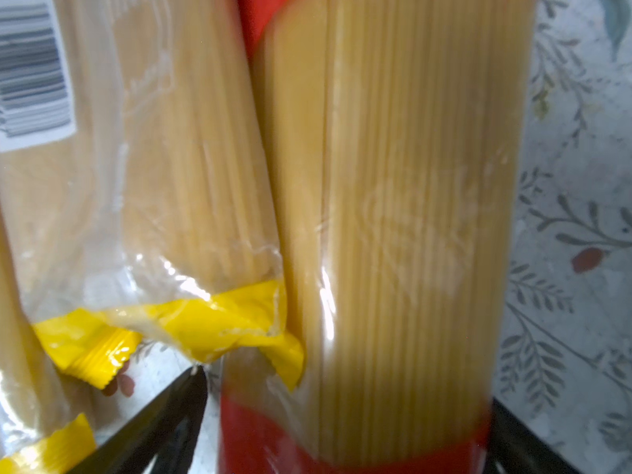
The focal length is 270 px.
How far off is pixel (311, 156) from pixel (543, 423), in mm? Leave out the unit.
120
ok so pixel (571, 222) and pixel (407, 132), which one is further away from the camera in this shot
pixel (571, 222)
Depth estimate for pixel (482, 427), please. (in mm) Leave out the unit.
70
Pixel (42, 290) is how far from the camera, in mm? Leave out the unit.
77
